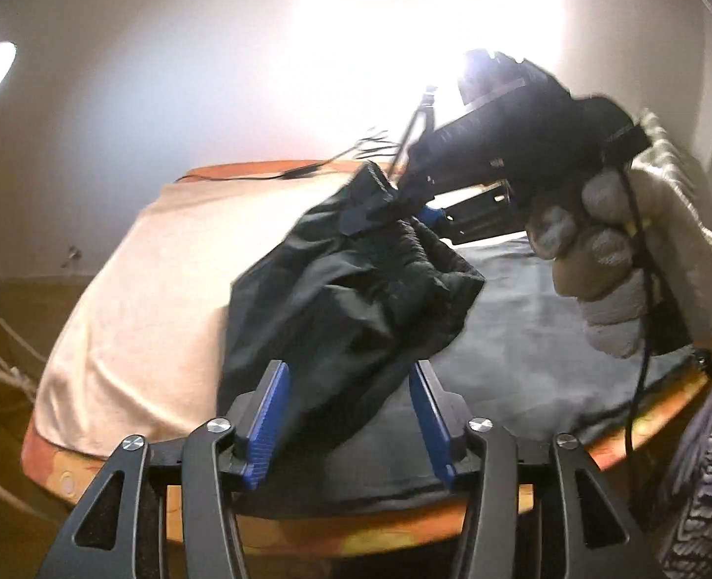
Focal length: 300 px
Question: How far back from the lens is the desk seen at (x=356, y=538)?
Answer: Maybe 12.7 cm.

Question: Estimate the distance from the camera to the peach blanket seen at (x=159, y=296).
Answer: Roughly 24.9 cm.

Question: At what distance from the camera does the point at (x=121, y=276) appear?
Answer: 26.3 cm, roughly.

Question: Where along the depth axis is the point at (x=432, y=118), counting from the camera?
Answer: It's about 42.2 cm away.

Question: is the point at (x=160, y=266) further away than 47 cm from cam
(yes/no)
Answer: no

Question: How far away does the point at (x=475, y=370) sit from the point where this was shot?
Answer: Approximately 22.0 cm.

